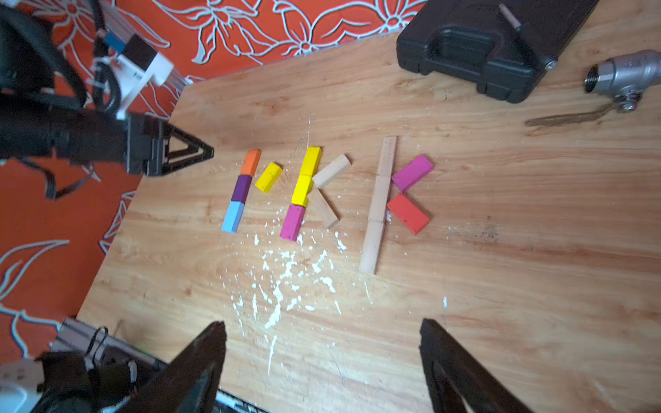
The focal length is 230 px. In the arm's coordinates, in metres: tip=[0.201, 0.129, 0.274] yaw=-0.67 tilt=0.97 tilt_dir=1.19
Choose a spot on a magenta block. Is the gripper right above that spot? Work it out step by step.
Magenta block: pixel (421, 167)
Spot straight below the gripper: (398, 325)
Offset right in the picture: about 0.063 m
Offset up in the picture: about 0.214 m
Picture right, in the arm's axes = (cos(yaw), sin(yaw)) = (cos(-0.67), sin(-0.67)) = (0.784, -0.621)
Picture up, in the arm's axes = (-sin(yaw), cos(yaw)) = (0.621, 0.784)
Move = offset right * picture right + offset up * picture up = 0.063 * (0.784, -0.621) + 0.214 * (0.621, 0.784) = (0.182, 0.129) m
Target = tip + move = (0.201, 0.129) + (0.182, 0.129) = (0.383, 0.258) m
Length of the move = sqrt(0.182^2 + 0.129^2) = 0.223 m
Lined up (within 0.02 m)? 0.223 >= 0.02, so no
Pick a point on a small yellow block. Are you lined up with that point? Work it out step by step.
Small yellow block: pixel (267, 179)
Spot straight below the gripper: (398, 325)
Offset right in the picture: about -0.235 m
Offset up in the picture: about 0.254 m
Picture right, in the arm's axes = (cos(yaw), sin(yaw)) = (cos(-0.67), sin(-0.67)) = (0.784, -0.621)
Picture up, in the arm's axes = (-sin(yaw), cos(yaw)) = (0.621, 0.784)
Move = offset right * picture right + offset up * picture up = -0.235 * (0.784, -0.621) + 0.254 * (0.621, 0.784) = (-0.027, 0.345) m
Target = tip + move = (0.201, 0.129) + (-0.027, 0.345) = (0.174, 0.474) m
Length of the move = sqrt((-0.027)^2 + 0.345^2) = 0.346 m
Lined up (within 0.02 m)? 0.346 >= 0.02, so no
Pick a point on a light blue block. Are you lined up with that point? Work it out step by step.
Light blue block: pixel (235, 210)
Spot straight below the gripper: (398, 325)
Offset right in the picture: about -0.308 m
Offset up in the picture: about 0.199 m
Picture right, in the arm's axes = (cos(yaw), sin(yaw)) = (cos(-0.67), sin(-0.67)) = (0.784, -0.621)
Picture up, in the arm's axes = (-sin(yaw), cos(yaw)) = (0.621, 0.784)
Move = offset right * picture right + offset up * picture up = -0.308 * (0.784, -0.621) + 0.199 * (0.621, 0.784) = (-0.118, 0.347) m
Target = tip + move = (0.201, 0.129) + (-0.118, 0.347) = (0.083, 0.476) m
Length of the move = sqrt((-0.118)^2 + 0.347^2) = 0.367 m
Lined up (within 0.02 m)? 0.367 >= 0.02, so no
